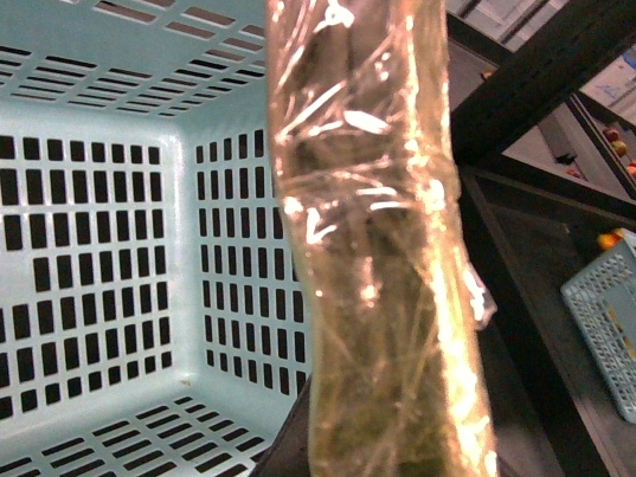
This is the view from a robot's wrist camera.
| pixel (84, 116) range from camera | 0.302 m |
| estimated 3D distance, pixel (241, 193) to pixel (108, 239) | 0.098 m |
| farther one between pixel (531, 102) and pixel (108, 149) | Pixel (531, 102) |
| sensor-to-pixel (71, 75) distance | 0.251 m |
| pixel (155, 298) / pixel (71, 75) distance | 0.167 m |
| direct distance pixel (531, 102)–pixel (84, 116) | 0.900 m |
